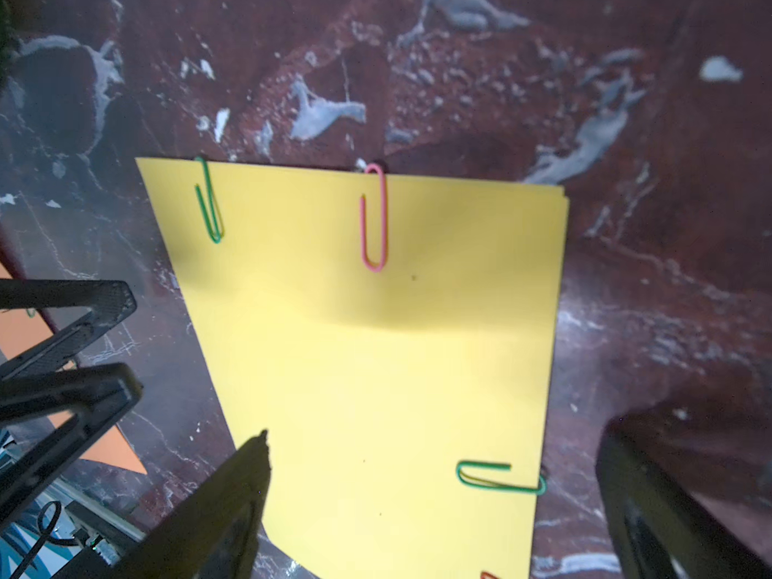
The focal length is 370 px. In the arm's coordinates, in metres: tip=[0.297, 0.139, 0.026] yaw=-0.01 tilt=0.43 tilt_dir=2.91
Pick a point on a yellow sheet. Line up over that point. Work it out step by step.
Yellow sheet: pixel (390, 371)
Where the gripper would land: (462, 403)
Offset right in the picture: about -0.025 m
Offset up in the picture: about 0.003 m
Picture right, in the arm's axes = (cos(yaw), sin(yaw)) = (cos(-0.01), sin(-0.01)) = (1.000, -0.010)
Picture up, in the arm's axes = (-sin(yaw), cos(yaw)) = (0.010, 1.000)
Move = offset right * picture right + offset up * picture up = -0.025 * (1.000, -0.010) + 0.003 * (0.010, 1.000) = (-0.025, 0.003) m
New position = tip + move = (0.297, 0.139) + (-0.025, 0.003) = (0.272, 0.142) m
Length of the move = sqrt((-0.025)^2 + 0.003^2) = 0.025 m
Already lined up (within 0.02 m)? 0.025 >= 0.02, so no
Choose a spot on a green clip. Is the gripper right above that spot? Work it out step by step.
Green clip: pixel (470, 481)
Where the gripper would land: (462, 403)
Offset right in the picture: about 0.003 m
Offset up in the picture: about -0.031 m
Picture right, in the arm's axes = (cos(yaw), sin(yaw)) = (cos(-0.01), sin(-0.01)) = (1.000, -0.010)
Picture up, in the arm's axes = (-sin(yaw), cos(yaw)) = (0.010, 1.000)
Move = offset right * picture right + offset up * picture up = 0.003 * (1.000, -0.010) + (-0.031) * (0.010, 1.000) = (0.003, -0.031) m
New position = tip + move = (0.297, 0.139) + (0.003, -0.031) = (0.300, 0.108) m
Length of the move = sqrt(0.003^2 + (-0.031)^2) = 0.031 m
Lined up (within 0.02 m)? 0.031 >= 0.02, so no
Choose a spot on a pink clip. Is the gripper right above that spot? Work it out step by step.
Pink clip: pixel (371, 169)
Where the gripper would land: (462, 403)
Offset right in the picture: about -0.027 m
Offset up in the picture: about 0.064 m
Picture right, in the arm's axes = (cos(yaw), sin(yaw)) = (cos(-0.01), sin(-0.01)) = (1.000, -0.010)
Picture up, in the arm's axes = (-sin(yaw), cos(yaw)) = (0.010, 1.000)
Move = offset right * picture right + offset up * picture up = -0.027 * (1.000, -0.010) + 0.064 * (0.010, 1.000) = (-0.026, 0.064) m
New position = tip + move = (0.297, 0.139) + (-0.026, 0.064) = (0.271, 0.203) m
Length of the move = sqrt((-0.026)^2 + 0.064^2) = 0.069 m
Lined up (within 0.02 m)? 0.069 >= 0.02, so no
